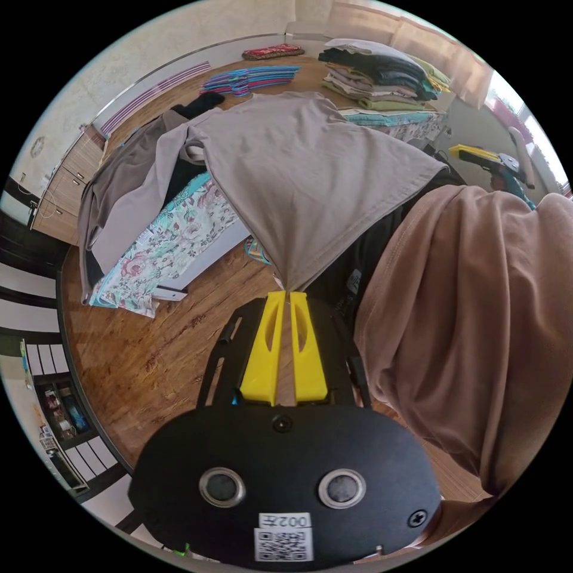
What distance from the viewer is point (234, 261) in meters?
0.867

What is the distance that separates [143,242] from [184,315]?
1.919 feet

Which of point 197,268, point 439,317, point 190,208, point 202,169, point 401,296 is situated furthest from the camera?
point 197,268

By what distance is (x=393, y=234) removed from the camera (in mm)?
161

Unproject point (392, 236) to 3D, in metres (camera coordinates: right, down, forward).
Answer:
(0.118, -0.062, 0.164)

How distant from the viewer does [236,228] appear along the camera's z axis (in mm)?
677

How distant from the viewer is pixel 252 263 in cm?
86.0

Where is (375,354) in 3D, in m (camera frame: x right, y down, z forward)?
(0.093, 0.069, 0.160)

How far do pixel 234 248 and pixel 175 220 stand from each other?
19.37 inches

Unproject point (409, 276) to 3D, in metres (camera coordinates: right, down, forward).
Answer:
(0.119, -0.014, 0.141)

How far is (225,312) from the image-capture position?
32.78 inches

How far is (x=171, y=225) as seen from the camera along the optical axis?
385 millimetres

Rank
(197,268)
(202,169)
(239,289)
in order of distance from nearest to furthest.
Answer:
(202,169), (197,268), (239,289)

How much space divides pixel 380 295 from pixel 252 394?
0.151 m

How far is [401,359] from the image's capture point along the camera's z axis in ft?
0.464

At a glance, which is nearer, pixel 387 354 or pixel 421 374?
pixel 421 374

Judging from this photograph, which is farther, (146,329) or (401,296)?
(146,329)

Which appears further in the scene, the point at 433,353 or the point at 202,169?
the point at 202,169

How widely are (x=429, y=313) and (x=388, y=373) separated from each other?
0.275 feet

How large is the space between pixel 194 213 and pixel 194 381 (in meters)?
0.869

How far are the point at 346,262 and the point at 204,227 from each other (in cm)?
49.3

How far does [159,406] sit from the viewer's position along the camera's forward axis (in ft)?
2.510

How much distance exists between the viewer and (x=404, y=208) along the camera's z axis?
0.567 feet
